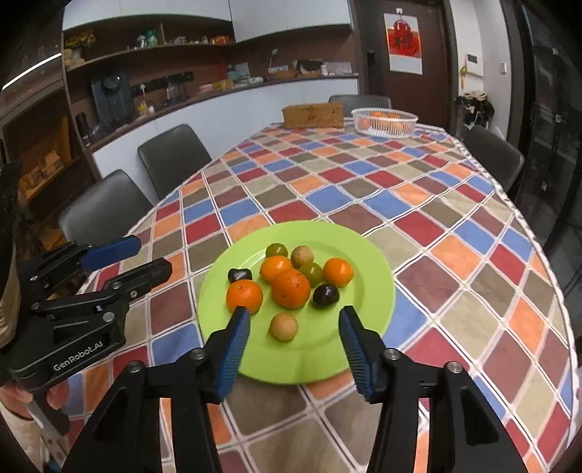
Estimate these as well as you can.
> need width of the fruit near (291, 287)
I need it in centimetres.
4.0 cm.
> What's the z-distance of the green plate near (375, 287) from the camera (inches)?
9.0 in.
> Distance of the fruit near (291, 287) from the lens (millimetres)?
219 mm.
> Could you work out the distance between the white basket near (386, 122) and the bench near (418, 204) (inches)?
18.7 in.
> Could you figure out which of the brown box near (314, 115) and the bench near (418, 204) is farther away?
The brown box.
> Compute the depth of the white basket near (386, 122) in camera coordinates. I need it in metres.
0.647 m.
